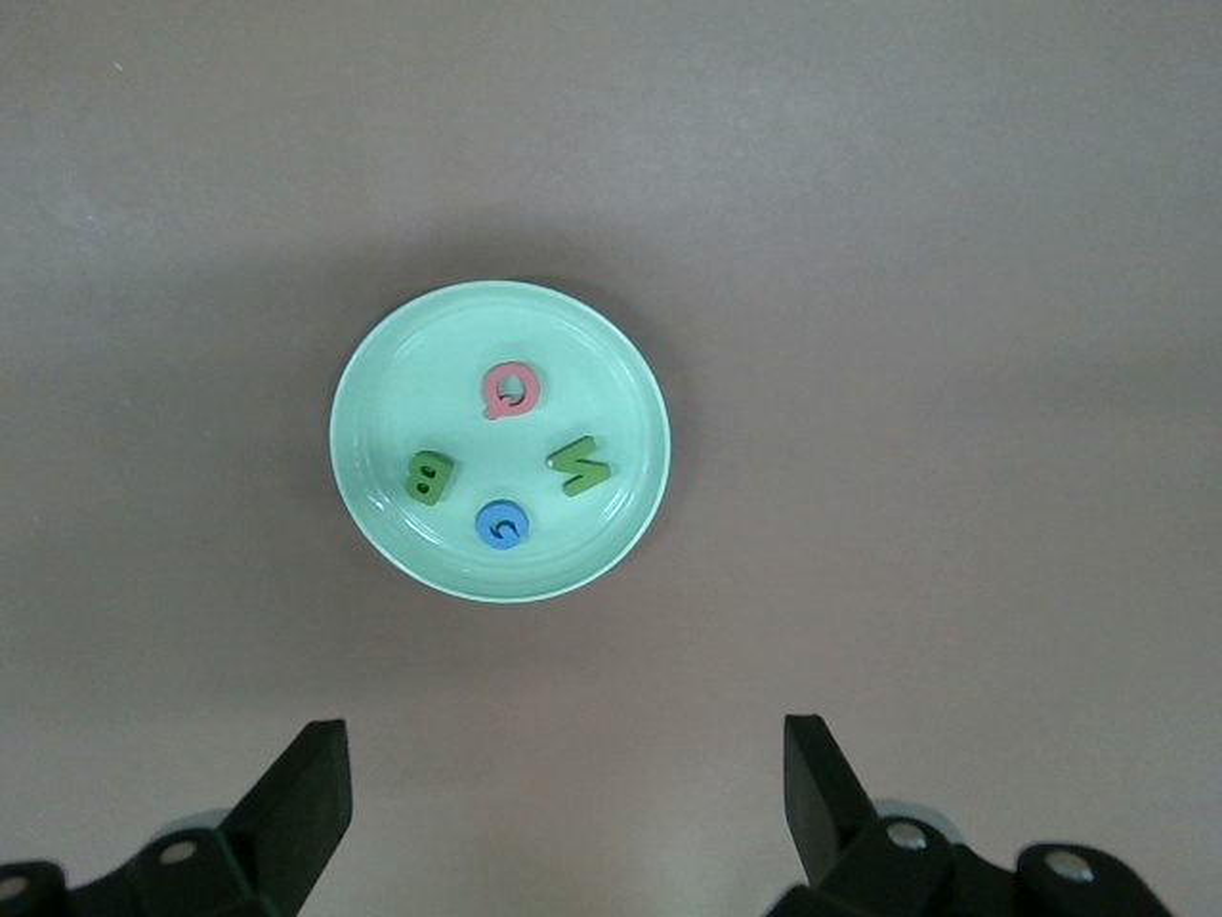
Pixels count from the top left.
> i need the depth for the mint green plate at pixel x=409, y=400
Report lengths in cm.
approx. 44 cm
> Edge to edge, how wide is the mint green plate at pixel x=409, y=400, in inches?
approx. 8 in
